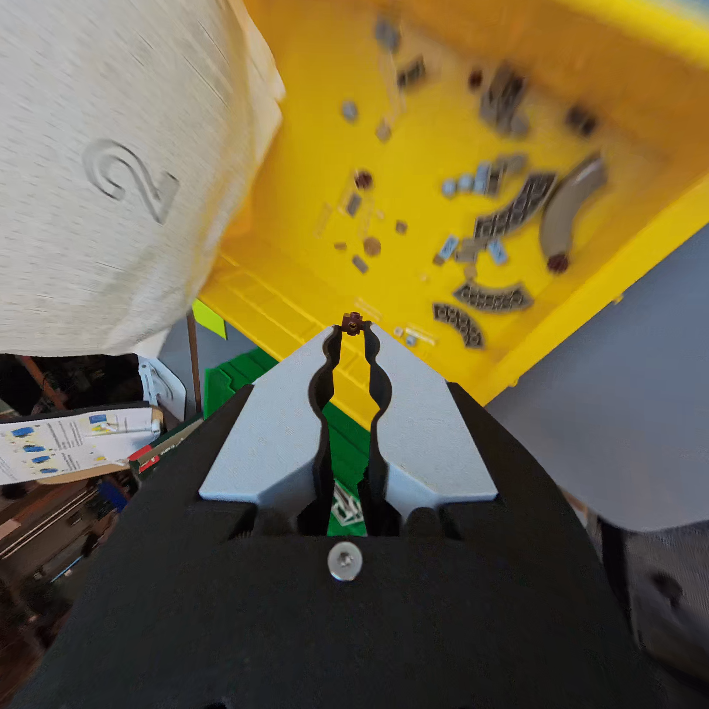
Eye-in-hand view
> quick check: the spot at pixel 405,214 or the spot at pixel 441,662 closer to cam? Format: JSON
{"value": "spot at pixel 441,662"}
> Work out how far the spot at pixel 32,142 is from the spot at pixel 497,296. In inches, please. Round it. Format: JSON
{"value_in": 10}
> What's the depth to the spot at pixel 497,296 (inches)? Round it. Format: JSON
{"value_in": 9}
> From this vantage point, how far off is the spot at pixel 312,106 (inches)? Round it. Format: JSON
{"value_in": 9}
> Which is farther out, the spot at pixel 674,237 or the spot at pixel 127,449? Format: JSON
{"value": "spot at pixel 127,449"}
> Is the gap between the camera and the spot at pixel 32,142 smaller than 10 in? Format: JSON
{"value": true}
